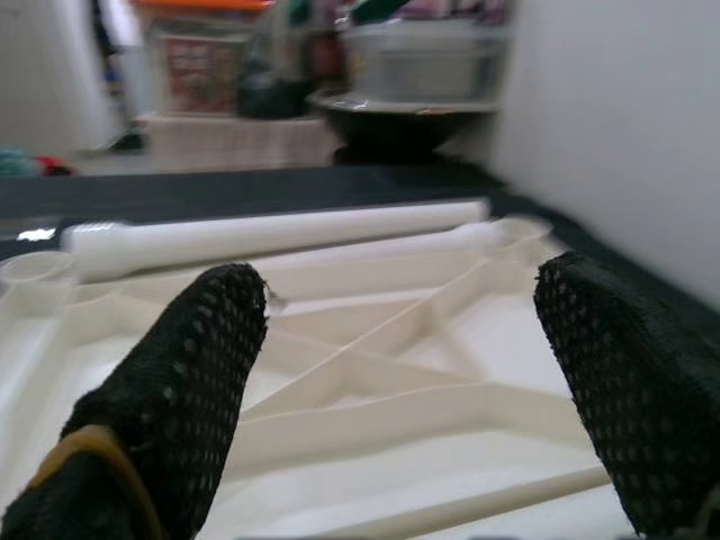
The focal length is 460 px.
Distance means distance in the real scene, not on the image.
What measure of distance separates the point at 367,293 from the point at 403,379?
9.0 centimetres

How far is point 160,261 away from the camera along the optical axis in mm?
377

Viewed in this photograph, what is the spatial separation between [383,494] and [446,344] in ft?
0.44

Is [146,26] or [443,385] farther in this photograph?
[146,26]

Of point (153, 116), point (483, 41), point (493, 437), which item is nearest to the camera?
point (493, 437)

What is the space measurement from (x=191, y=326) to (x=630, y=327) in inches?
2.65

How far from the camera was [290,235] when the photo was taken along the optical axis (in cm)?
40.4

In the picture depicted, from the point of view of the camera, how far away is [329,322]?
1.111 ft

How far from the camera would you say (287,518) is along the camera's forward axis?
8.48 inches

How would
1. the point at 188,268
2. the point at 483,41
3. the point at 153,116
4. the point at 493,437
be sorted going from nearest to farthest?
the point at 493,437 → the point at 188,268 → the point at 483,41 → the point at 153,116

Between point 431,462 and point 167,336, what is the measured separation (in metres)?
0.23

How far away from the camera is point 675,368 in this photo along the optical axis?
0.06 meters

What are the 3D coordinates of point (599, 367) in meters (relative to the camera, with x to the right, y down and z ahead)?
(0.039, 0.017, 0.076)

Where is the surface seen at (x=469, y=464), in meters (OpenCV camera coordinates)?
(0.061, 0.114, 0.261)

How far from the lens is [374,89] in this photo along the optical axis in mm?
859

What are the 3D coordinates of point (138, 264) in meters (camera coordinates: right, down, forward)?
(-0.187, -0.001, 0.372)

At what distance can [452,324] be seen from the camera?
34.8 centimetres

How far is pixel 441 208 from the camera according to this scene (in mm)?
461

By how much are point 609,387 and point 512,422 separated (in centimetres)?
23.2

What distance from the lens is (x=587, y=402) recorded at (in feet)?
0.26

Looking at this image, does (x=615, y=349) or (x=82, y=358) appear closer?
(x=615, y=349)

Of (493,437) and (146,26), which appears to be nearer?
(493,437)

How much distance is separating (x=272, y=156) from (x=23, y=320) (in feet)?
3.06
